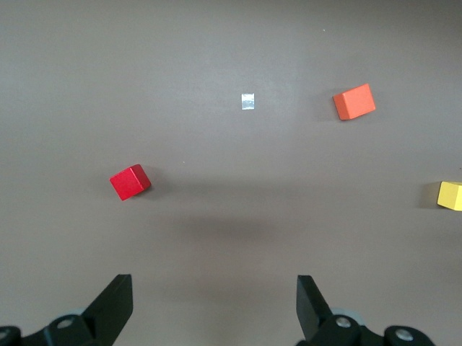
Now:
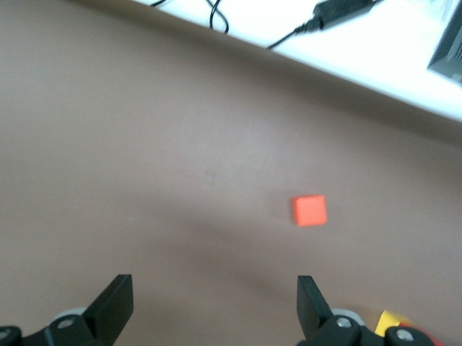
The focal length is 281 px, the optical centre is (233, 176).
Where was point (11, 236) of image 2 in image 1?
[76, 208]
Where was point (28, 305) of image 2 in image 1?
[114, 265]
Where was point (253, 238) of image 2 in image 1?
[305, 147]
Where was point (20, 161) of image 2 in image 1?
[58, 135]
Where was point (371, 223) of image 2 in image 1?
[417, 101]
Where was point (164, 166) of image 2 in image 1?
[200, 100]
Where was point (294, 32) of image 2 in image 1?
out of view
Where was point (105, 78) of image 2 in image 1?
[112, 23]
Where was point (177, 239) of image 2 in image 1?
[233, 168]
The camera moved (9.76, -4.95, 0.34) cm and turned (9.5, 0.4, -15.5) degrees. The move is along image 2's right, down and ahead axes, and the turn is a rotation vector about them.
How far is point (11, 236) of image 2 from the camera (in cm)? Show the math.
Match in image 1: (76, 208)
Lens distortion: small
Without the rotation = (76, 208) rotated by (-9.5, -0.4, 15.5) degrees = (61, 211)
Shift in x = 61 - 11 = 50 px
Pixels from centre = 61 - 233 = -172 px
Depth = (focal length * move right - pixels from centre * move ahead) / shift = (281 * 9.76 - (-172) * 0.34) / 50 = (2742.56 - (-58.48)) / 50 = 2801.04 / 50 = 56.0 cm
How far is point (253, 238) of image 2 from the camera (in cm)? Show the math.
Match in image 1: (305, 147)
Lens distortion: small
Without the rotation = (305, 147) rotated by (-9.5, -0.4, 15.5) degrees = (302, 213)
Shift in x = 302 - 253 = 49 px
Pixels from centre = 302 - 233 = 69 px
Depth = (focal length * move right - pixels from centre * move ahead) / shift = (281 * 9.76 - 69 * 0.34) / 49 = (2742.56 - 23.46) / 49 = 2719.1 / 49 = 55.5 cm
